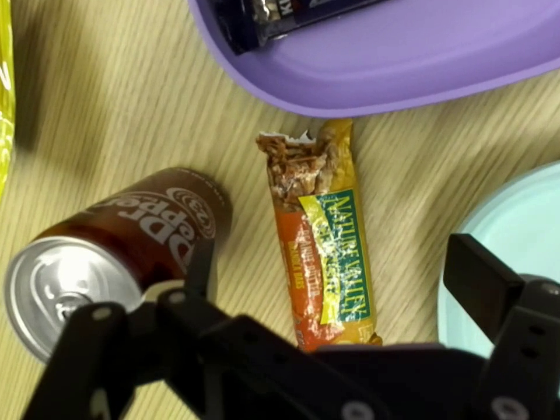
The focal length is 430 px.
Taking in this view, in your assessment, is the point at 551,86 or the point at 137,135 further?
the point at 137,135

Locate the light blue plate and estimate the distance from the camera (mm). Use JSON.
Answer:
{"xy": [544, 199], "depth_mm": 204}

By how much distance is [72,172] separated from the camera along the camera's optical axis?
23.7 cm

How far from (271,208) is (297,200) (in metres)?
0.033

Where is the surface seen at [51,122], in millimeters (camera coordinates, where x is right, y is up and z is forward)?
(-128, 49, 230)

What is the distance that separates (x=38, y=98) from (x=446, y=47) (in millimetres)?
210

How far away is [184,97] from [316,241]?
99 millimetres

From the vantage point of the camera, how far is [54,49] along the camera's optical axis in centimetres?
21.8

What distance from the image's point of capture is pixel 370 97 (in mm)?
185

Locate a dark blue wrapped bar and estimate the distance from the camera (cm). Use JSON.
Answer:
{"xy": [276, 21], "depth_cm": 18.2}

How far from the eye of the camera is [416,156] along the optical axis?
20.9 centimetres

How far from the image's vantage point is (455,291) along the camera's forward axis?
0.154 m

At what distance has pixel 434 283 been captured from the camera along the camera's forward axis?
0.227m

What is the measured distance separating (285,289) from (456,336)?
9.1 cm

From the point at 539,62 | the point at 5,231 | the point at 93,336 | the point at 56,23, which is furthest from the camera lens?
the point at 5,231

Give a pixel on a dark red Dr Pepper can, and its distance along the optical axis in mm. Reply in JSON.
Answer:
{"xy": [154, 228], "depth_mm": 156}

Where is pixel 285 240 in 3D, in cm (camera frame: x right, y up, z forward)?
(0.2, -1.4, 20.4)

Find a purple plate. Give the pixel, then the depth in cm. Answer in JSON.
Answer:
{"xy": [369, 76], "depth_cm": 19.8}

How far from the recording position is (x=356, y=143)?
0.211m

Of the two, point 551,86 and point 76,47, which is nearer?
point 551,86

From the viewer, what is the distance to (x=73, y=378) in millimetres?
81
